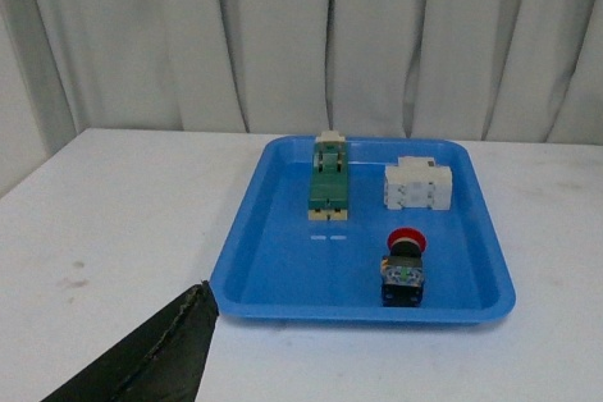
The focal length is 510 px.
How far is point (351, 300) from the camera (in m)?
0.467
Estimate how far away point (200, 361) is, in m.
0.093
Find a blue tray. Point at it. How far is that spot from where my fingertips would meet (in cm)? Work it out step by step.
Where the fingertips would meet: at (413, 289), depth ≈ 10.2 cm
Blue tray: at (287, 266), depth ≈ 50.5 cm
Forward = object depth − fingertip depth = 50.5 − 10.2 = 40.3 cm
Right of the fingertips ≈ -8.9 cm
Down from the fingertips ≈ 6.3 cm
Total distance = √(forward² + right² + down²) = √(40.3² + (-8.9)² + 6.3²) = 41.7 cm
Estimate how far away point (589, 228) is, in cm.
57.5
